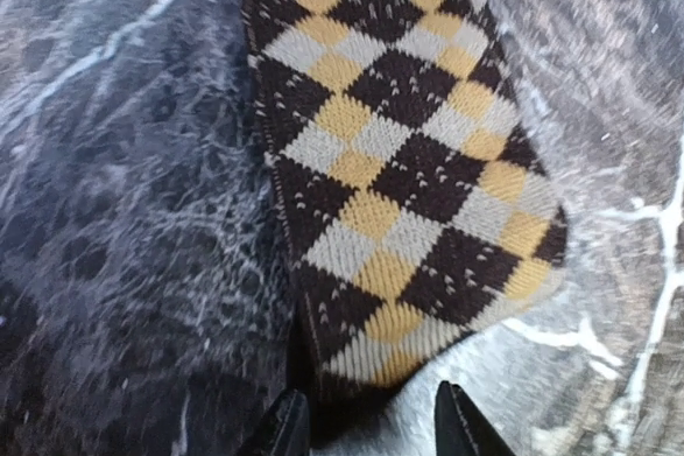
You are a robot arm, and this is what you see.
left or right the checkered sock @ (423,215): right
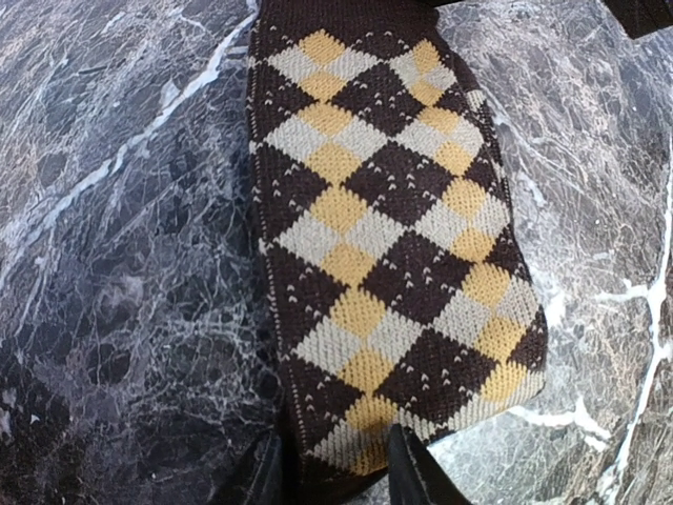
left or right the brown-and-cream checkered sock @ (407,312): right
